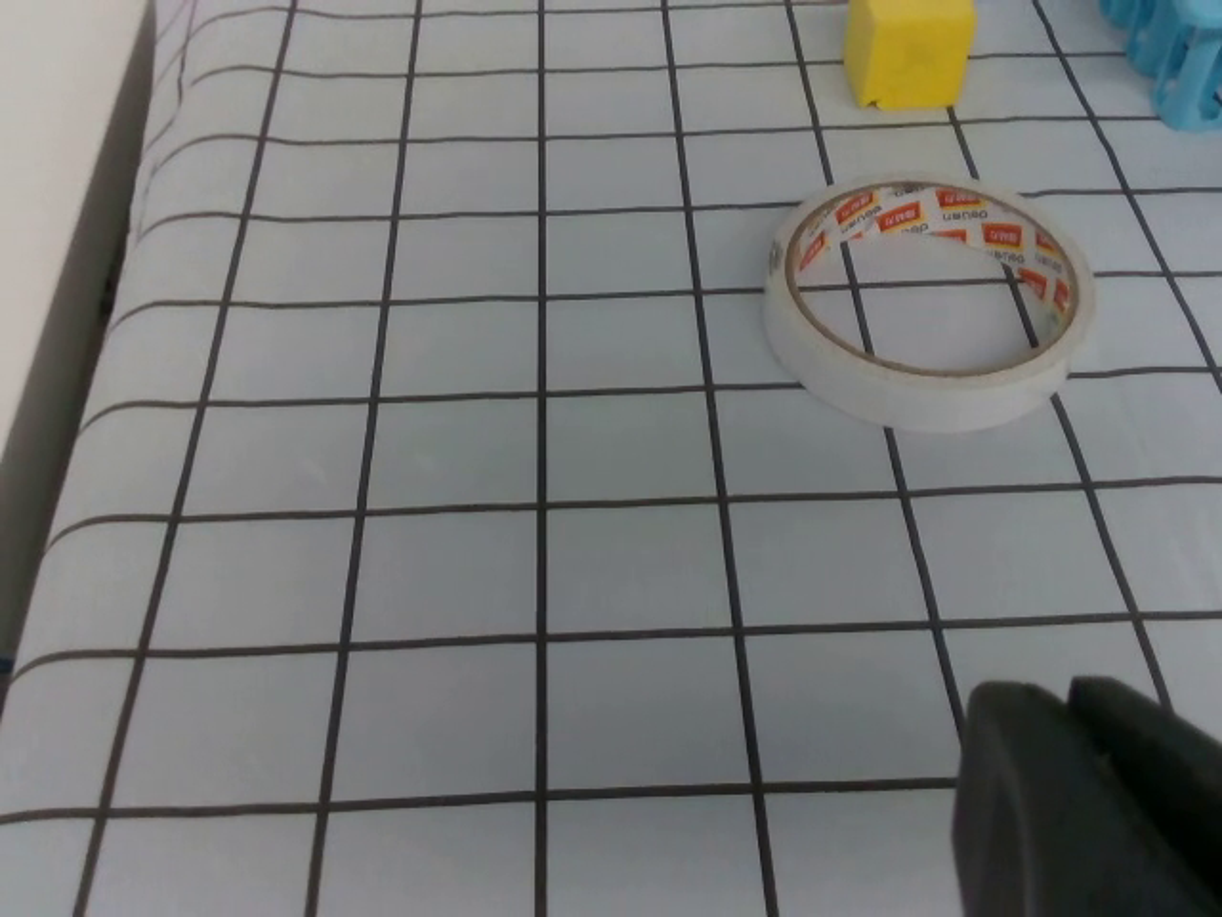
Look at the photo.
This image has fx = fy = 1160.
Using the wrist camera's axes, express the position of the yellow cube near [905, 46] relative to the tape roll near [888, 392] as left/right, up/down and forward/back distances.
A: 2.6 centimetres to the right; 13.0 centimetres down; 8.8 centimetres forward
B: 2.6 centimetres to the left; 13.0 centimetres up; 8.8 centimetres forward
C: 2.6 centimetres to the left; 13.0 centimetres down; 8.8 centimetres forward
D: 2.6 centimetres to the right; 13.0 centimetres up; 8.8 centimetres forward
D
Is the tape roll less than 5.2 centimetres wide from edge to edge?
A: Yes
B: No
B
